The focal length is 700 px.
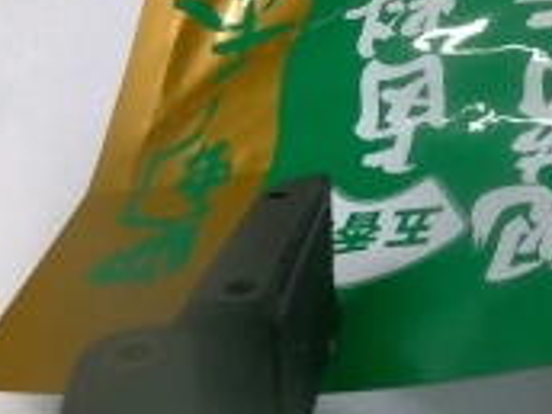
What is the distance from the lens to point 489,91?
11.7 cm

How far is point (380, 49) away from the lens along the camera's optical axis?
0.147 meters

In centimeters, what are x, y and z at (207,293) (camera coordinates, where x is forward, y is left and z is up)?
(7.8, 0.7, -0.9)

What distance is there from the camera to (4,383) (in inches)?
5.64

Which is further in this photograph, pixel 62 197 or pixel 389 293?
pixel 62 197

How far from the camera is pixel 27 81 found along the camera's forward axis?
0.776 ft

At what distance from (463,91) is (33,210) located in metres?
0.135

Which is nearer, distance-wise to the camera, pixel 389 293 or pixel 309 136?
pixel 389 293

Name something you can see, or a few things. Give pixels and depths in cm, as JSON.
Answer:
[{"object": "packet", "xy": [511, 91], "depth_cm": 11.3}]

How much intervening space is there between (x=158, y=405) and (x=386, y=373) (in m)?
0.037

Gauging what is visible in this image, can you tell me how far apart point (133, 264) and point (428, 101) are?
0.228 ft

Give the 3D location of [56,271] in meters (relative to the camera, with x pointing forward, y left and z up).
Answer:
(0.172, 0.048, -0.014)

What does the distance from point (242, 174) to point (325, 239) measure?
6.1 centimetres

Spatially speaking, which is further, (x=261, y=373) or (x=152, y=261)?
(x=152, y=261)

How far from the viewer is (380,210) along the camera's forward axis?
0.122 m

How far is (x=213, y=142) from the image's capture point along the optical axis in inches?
6.68

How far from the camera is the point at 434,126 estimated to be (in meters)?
0.123

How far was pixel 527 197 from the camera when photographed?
0.095 m
